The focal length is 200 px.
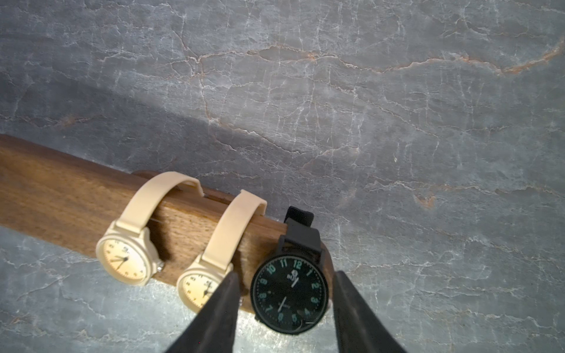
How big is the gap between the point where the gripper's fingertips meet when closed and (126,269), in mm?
87

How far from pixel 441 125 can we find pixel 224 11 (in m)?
0.258

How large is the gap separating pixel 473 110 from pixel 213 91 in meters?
0.270

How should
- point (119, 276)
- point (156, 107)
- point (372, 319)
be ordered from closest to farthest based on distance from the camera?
point (372, 319), point (119, 276), point (156, 107)

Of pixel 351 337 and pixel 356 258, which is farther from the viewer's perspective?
pixel 356 258

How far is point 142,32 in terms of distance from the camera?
22.0 cm

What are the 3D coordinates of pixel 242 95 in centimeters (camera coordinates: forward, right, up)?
(20.9, -4.4, 7.5)

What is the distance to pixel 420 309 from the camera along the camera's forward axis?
182 mm

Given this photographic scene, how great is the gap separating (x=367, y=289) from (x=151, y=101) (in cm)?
28.0

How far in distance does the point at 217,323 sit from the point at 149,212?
6.6 centimetres

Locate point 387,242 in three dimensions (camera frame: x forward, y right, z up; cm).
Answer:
(18.9, 9.8, -6.3)

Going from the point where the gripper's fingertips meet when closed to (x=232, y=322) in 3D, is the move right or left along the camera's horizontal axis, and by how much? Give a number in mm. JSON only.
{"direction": "left", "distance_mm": 24}

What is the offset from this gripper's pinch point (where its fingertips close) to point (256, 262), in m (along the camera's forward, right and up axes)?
(0.008, -0.015, 0.006)

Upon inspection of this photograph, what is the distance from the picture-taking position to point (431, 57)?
0.686 ft

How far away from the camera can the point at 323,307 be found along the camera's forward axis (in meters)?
0.088

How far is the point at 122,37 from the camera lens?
0.220 metres

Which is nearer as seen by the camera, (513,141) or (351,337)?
(351,337)

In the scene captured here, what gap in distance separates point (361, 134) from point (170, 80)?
209 millimetres

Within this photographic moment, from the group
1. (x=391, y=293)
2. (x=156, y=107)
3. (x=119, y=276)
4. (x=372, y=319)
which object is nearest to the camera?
(x=372, y=319)

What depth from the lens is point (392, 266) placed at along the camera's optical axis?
7.33 inches

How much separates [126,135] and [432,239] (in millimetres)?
321

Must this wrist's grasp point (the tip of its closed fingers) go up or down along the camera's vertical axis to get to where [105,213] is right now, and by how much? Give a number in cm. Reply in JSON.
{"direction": "up", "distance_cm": 2.9}

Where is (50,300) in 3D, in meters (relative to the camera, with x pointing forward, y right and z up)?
(0.190, -0.225, -0.115)

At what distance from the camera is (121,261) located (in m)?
0.106

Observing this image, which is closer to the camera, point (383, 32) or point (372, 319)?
point (372, 319)

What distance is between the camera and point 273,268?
0.288 ft

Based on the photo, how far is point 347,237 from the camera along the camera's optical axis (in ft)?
0.624
